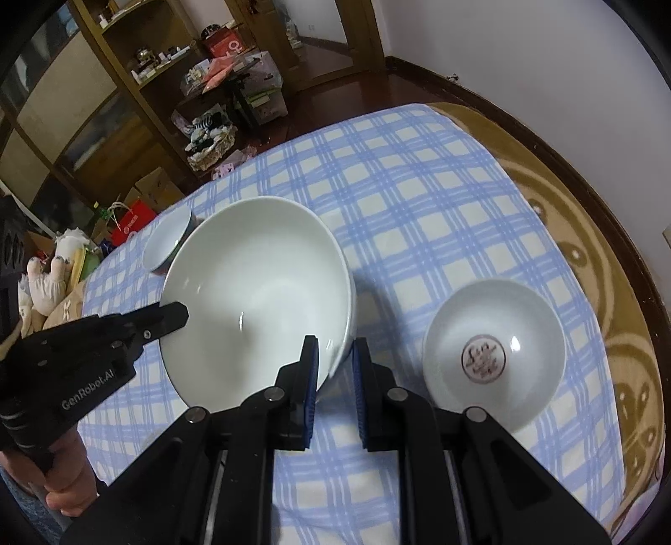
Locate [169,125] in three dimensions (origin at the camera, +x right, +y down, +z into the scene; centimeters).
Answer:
(-86.3, -79.7, 96.5)

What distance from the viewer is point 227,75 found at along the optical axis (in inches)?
29.04

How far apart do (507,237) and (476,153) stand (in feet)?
0.472

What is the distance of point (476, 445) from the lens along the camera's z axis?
0.051 metres

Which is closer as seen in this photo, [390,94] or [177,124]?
[177,124]

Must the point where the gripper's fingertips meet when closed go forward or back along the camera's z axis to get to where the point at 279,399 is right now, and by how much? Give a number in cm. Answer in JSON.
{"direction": "back", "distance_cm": 5.4}

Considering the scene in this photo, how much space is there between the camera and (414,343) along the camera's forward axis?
0.696ft

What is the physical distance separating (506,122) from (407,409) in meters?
1.370

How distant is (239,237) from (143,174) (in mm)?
1493

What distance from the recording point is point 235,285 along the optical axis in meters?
0.186

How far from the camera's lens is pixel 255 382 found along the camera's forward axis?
165 mm

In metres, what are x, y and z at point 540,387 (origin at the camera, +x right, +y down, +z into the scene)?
(0.161, 0.086, 0.141)

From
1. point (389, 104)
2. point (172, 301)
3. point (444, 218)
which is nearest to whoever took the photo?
point (172, 301)

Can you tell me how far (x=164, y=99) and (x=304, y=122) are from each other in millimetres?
831

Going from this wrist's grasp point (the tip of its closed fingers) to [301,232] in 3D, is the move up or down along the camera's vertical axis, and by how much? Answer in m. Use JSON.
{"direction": "up", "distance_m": 0.065}

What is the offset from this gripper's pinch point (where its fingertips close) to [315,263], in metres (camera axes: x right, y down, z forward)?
(-0.013, -0.046, 0.032)

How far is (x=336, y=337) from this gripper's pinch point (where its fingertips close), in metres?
0.017

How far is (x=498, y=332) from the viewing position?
0.622 ft

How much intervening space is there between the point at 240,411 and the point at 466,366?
0.185m

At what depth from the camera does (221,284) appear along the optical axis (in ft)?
0.597

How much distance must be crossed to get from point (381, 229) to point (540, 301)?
17.3cm

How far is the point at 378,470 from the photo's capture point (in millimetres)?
172

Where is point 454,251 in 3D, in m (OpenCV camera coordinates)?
(0.118, -0.026, 0.235)

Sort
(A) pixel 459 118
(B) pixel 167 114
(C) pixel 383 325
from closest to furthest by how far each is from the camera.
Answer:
1. (C) pixel 383 325
2. (A) pixel 459 118
3. (B) pixel 167 114

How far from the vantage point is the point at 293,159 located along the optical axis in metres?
0.365

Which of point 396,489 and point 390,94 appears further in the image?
point 390,94

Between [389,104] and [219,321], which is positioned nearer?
[219,321]
